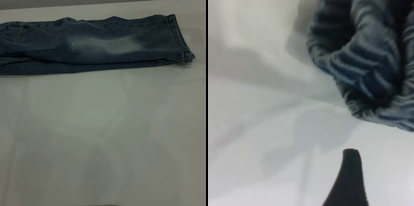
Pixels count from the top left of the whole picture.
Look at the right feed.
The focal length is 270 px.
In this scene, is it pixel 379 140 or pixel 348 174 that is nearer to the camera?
pixel 348 174

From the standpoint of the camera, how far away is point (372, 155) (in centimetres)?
16.1

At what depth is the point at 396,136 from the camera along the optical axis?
0.17 m

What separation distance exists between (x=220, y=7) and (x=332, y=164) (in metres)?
0.10

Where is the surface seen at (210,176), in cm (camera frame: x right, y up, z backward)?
(-4.4, -3.3, -12.4)

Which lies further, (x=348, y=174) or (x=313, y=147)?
(x=313, y=147)

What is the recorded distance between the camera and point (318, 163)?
146mm

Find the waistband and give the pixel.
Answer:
(382,76)

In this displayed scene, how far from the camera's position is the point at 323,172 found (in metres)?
0.15

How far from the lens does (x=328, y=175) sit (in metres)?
0.15

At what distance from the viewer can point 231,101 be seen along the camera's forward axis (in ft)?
0.40

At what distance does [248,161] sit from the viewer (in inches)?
5.11

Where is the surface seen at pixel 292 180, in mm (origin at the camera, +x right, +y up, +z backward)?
(-10, -40, -142)

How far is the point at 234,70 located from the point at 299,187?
0.227ft

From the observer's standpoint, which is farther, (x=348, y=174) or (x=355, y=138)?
(x=355, y=138)

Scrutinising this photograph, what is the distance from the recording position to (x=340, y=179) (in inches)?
3.90

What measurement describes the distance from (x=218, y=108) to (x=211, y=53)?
2.3cm

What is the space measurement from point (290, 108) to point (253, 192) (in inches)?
1.74
